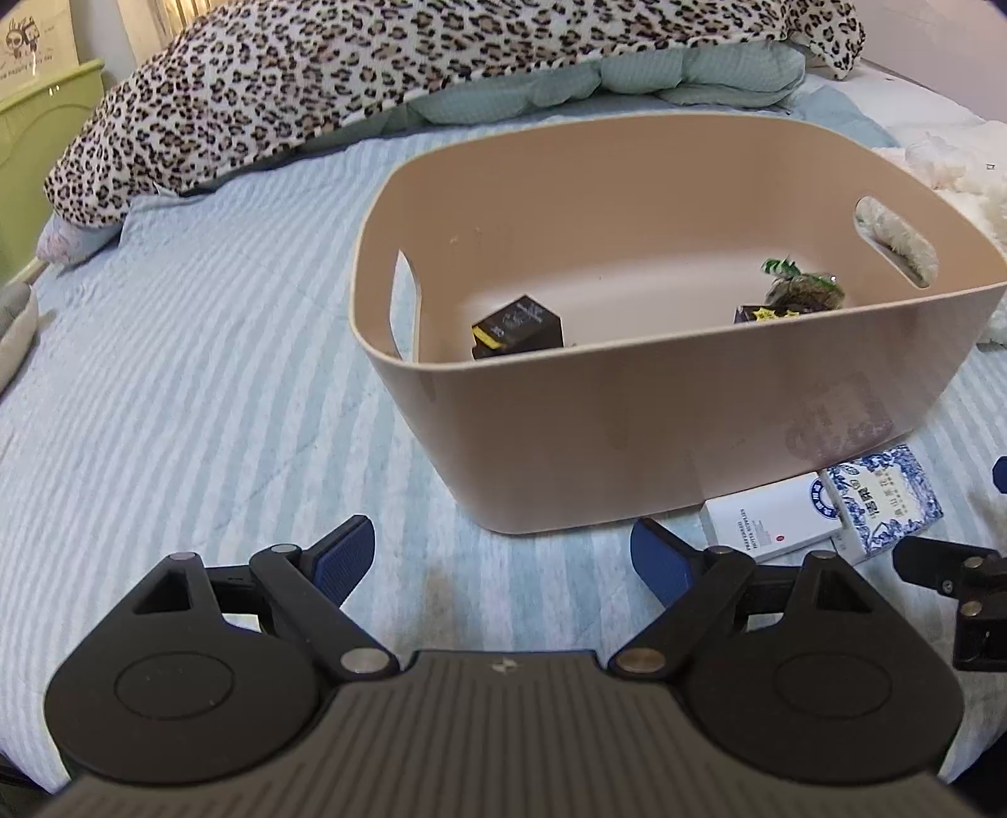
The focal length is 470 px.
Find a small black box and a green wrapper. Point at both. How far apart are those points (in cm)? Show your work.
Small black box: pixel (517, 326), depth ≈ 24.5 cm
Green wrapper: pixel (793, 297), depth ≈ 22.9 cm
Gap in the image plane ≈ 16.2 cm
Depth gap = 24.5 - 22.9 = 1.6 cm
Distance = sqrt(gap in the image plane^2 + depth gap^2) = sqrt(16.2^2 + 1.6^2) = 16.3 cm
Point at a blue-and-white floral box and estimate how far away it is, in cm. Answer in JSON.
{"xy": [885, 507], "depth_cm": 15.3}
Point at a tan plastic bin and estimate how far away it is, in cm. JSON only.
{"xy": [693, 434], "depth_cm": 13.7}
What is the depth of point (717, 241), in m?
0.289
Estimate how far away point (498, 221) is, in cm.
27.1
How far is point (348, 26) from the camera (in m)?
0.461
